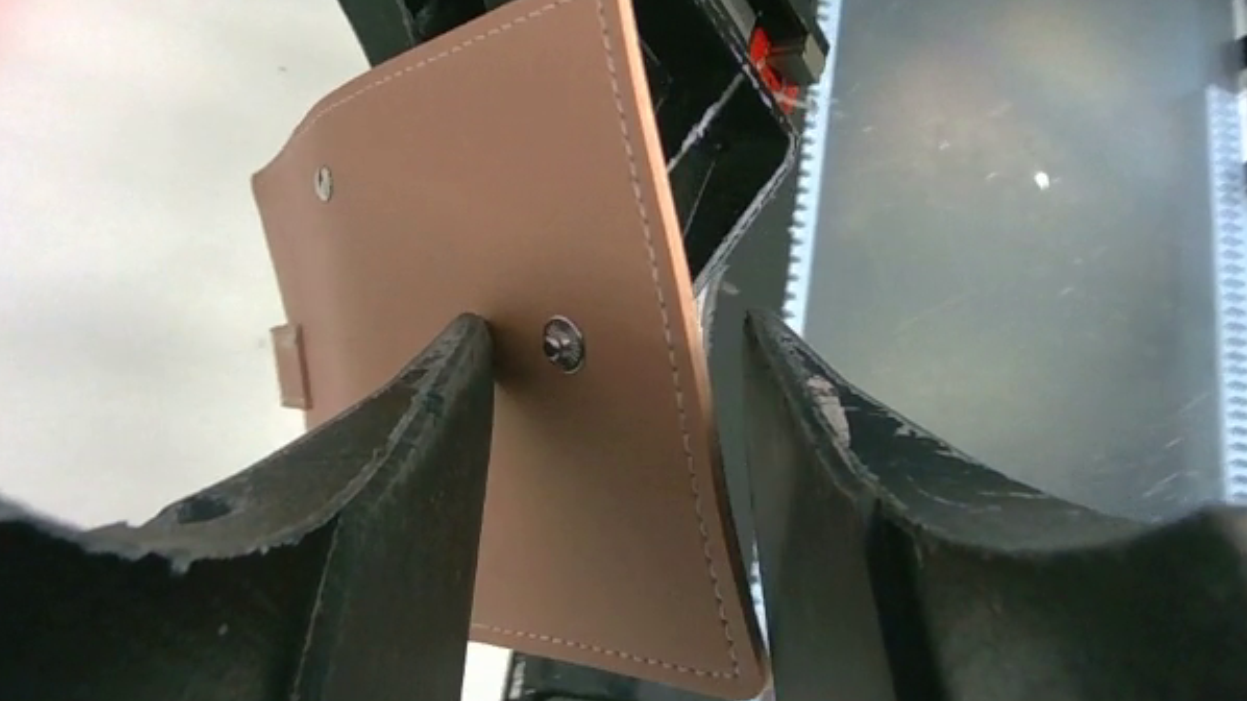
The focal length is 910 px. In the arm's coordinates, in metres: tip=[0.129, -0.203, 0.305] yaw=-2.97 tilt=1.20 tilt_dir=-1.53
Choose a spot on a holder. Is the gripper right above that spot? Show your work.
Holder: at (503, 197)
Spot straight below the gripper: (619, 330)
Error right in the image ~ -0.021 m
Error up in the image ~ 0.018 m
Image right, in the arm's axes = (cos(yaw), sin(yaw)) = (cos(-2.97), sin(-2.97)) = (-0.985, -0.171)
Image up, in the arm's axes = (-sin(yaw), cos(yaw)) = (0.171, -0.985)
Move = error right * image right + error up * image up = -0.021 * (-0.985, -0.171) + 0.018 * (0.171, -0.985) = (0.024, -0.014) m
New position = tip + move = (0.129, -0.203) + (0.024, -0.014) = (0.153, -0.217) m
Length of the move = sqrt(0.024**2 + (-0.014)**2) = 0.028 m
Lined up (within 0.02 m)? 0.028 >= 0.02, so no
